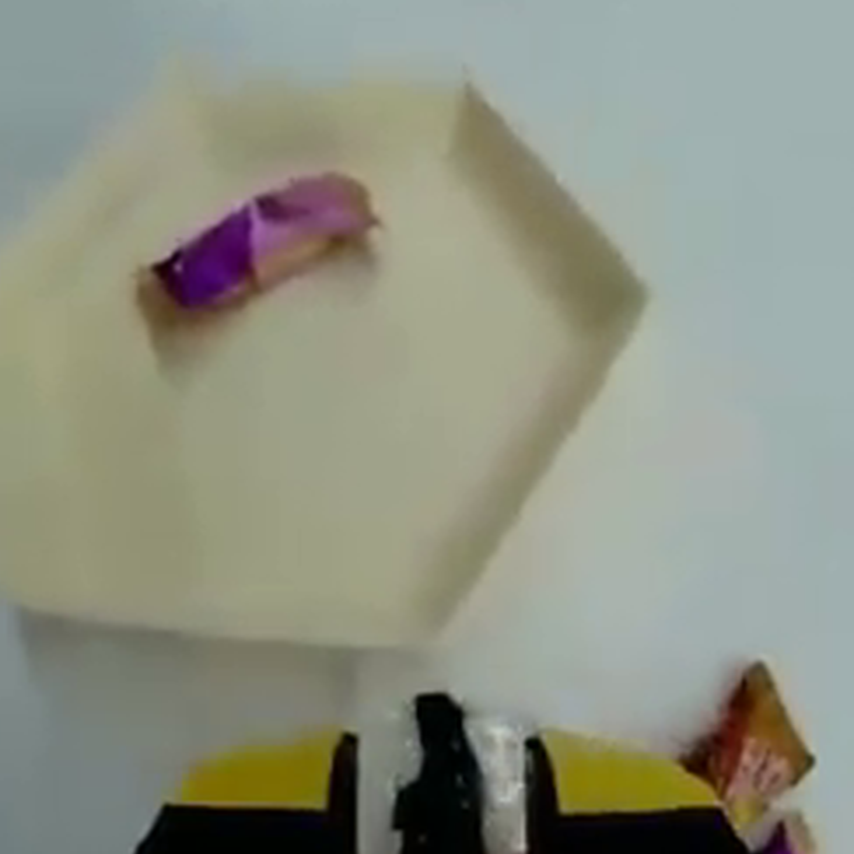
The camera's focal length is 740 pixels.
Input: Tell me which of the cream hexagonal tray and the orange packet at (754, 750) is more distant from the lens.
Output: the cream hexagonal tray
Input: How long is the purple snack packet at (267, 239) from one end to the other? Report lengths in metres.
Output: 0.077 metres
